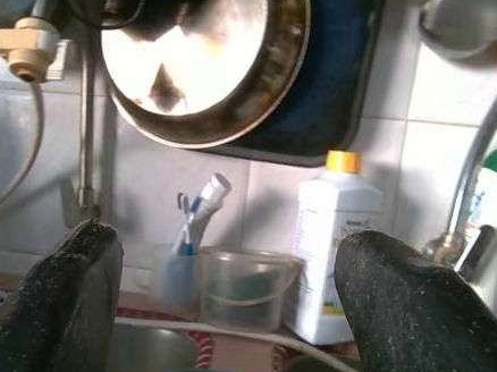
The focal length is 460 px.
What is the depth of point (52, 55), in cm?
43.6
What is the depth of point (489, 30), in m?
0.497
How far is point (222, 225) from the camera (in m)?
0.634
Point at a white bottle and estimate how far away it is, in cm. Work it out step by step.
Location: (340, 205)
Opposite edges: (324, 344), (345, 152)
Size in pixels = sqrt((345 - 324)^2 + (344 - 152)^2) = 193 px
Real size ≈ 22.8 cm
Depth = focal length * real size / size in pixels = 460 * 22.8 / 193 = 54.3 cm
